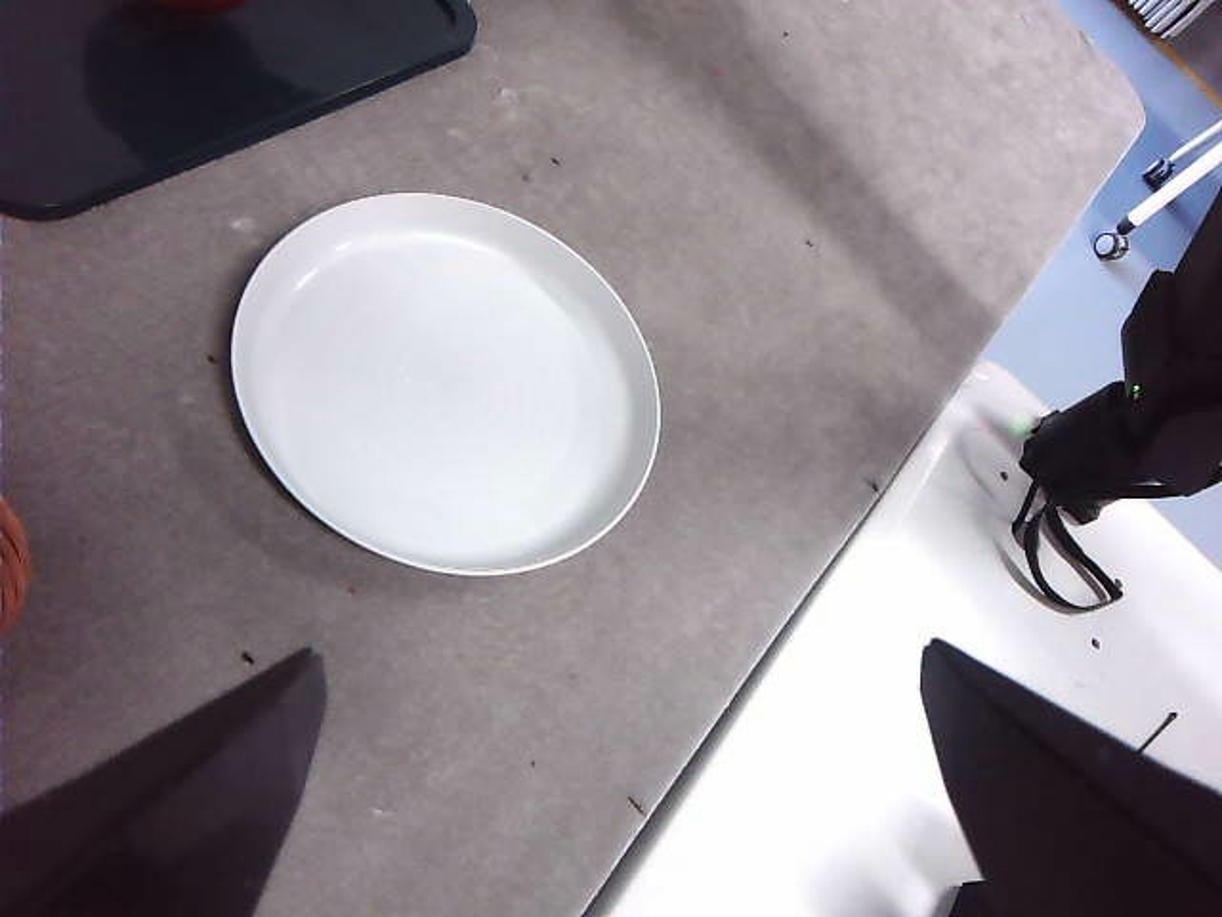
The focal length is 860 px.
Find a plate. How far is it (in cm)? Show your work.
Pixel: (443, 381)
Opposite edges: (243, 291), (649, 478)
Size in pixels = √((649 − 243)² + (478 − 291)²) = 447 px
Physical size ≈ 18.9 cm
Distance from the camera = focal length × physical size / size in pixels = 860 × 18.9 / 447 = 36.4 cm
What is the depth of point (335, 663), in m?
0.33
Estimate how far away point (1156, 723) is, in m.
0.49
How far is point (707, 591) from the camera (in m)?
0.41
